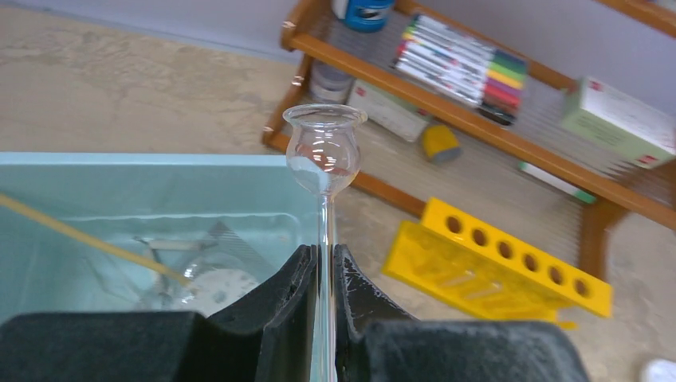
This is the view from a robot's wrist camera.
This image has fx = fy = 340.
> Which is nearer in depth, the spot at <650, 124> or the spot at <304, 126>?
The spot at <304, 126>.
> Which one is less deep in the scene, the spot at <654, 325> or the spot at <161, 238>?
The spot at <161, 238>.
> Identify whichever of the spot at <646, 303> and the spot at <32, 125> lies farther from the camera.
The spot at <646, 303>.
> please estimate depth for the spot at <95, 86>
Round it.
Around 18 inches.
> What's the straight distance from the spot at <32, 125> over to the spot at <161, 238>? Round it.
Around 9 inches.
